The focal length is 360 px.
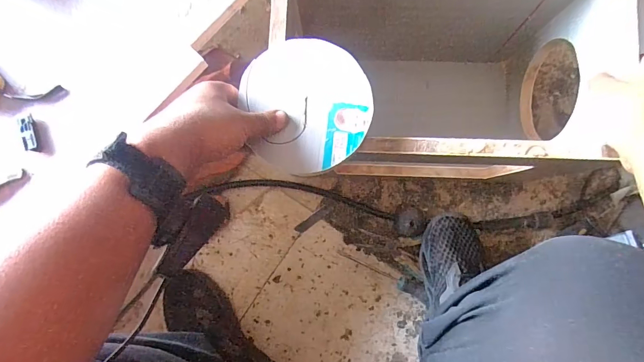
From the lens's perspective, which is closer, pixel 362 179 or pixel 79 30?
pixel 79 30

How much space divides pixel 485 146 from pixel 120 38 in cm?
47.6

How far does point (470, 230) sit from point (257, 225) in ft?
1.212

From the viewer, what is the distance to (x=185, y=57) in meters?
0.543

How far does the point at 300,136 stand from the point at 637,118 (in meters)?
0.326

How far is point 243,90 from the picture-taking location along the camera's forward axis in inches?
14.88

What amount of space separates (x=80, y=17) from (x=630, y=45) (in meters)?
0.644

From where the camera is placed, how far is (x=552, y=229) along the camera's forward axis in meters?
0.618

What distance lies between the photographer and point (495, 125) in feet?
2.117

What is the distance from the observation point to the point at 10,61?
42.7 cm

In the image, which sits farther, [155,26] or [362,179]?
[362,179]

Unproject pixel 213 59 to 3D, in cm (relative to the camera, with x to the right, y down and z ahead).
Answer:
(-19.8, -22.3, 65.5)

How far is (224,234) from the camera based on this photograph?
0.657 meters

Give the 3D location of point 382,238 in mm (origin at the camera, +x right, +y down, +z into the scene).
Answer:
(109, 104, 641)

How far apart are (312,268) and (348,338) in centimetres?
13.7

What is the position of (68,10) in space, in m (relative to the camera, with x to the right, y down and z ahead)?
(-0.317, -0.213, 0.448)

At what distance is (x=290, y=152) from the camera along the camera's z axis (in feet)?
1.220

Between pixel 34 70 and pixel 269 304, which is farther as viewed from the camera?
pixel 269 304

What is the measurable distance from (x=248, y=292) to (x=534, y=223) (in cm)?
51.4

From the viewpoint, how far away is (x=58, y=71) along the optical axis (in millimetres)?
436

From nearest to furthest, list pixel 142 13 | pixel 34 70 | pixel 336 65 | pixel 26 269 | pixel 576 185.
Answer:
1. pixel 26 269
2. pixel 336 65
3. pixel 34 70
4. pixel 142 13
5. pixel 576 185

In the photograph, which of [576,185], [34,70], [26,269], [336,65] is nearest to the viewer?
[26,269]

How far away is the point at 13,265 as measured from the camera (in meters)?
0.180
